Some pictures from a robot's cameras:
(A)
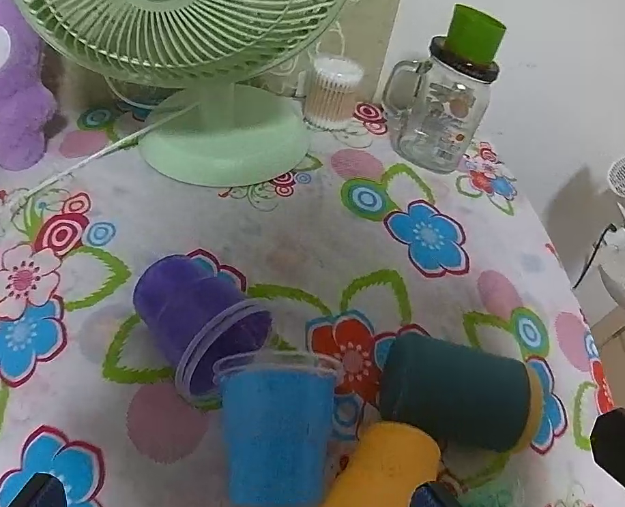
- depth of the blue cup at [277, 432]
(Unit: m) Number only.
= 0.199
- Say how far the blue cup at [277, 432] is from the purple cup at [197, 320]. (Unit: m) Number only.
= 0.075
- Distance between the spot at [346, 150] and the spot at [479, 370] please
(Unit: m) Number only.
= 0.280
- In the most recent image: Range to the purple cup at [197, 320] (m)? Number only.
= 0.221
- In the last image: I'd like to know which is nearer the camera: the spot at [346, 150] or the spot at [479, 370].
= spot at [479, 370]
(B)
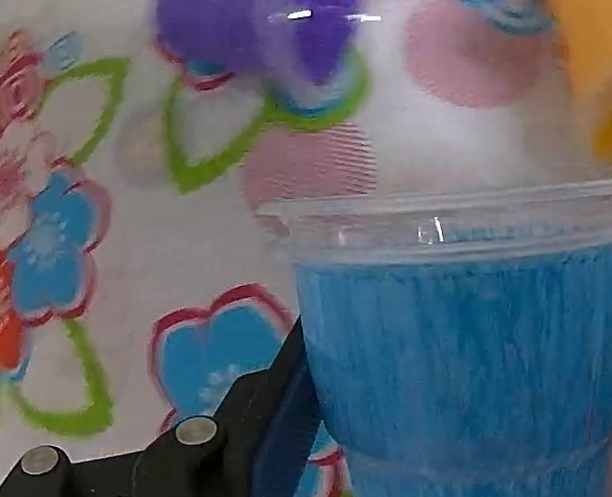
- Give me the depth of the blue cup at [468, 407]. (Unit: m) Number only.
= 0.077
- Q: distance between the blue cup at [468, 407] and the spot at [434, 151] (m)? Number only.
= 0.151
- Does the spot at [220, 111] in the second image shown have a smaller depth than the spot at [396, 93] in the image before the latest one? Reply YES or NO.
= YES
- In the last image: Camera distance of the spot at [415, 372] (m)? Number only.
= 0.079
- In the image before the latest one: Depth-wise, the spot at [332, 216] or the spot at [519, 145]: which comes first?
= spot at [332, 216]
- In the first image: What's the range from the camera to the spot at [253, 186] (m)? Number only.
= 0.389
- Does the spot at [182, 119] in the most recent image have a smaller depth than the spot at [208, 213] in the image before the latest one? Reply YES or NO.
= YES
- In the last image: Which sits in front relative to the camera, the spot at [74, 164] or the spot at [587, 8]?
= spot at [587, 8]
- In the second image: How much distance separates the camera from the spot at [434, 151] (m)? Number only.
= 0.212
